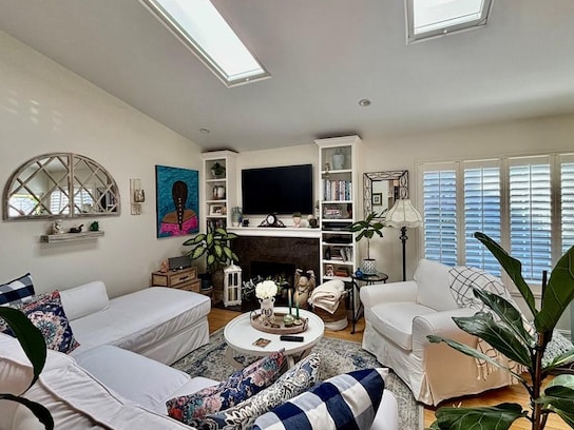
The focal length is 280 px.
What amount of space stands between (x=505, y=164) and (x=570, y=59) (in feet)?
4.05

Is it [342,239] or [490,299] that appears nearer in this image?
[490,299]

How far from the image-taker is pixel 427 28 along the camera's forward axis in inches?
73.9

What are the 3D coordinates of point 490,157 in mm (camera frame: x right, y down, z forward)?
(2313, -658, 3013)

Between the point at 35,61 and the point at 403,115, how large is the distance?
364 cm

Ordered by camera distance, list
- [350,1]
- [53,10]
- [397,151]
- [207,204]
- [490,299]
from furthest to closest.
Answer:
[207,204] → [397,151] → [53,10] → [350,1] → [490,299]

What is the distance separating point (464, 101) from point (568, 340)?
2.51 m

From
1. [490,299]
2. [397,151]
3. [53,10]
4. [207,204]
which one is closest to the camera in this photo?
[490,299]

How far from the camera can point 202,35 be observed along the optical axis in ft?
7.54

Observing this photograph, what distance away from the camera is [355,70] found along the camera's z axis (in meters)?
2.35

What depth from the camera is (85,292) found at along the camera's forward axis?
258 cm

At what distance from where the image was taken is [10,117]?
252 cm

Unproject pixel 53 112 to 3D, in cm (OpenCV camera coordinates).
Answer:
(-225, -100, 278)

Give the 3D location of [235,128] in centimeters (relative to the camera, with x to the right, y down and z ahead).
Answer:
(-66, -115, 365)

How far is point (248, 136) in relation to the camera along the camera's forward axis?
12.6ft

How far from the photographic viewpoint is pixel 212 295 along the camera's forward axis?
4.24 metres

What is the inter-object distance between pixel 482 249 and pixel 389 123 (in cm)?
179

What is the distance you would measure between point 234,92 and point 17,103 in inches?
74.6

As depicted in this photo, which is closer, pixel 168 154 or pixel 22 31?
pixel 22 31

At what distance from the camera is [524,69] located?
2071 millimetres

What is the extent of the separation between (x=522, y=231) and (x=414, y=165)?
1344 mm

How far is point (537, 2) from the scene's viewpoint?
1.57 m
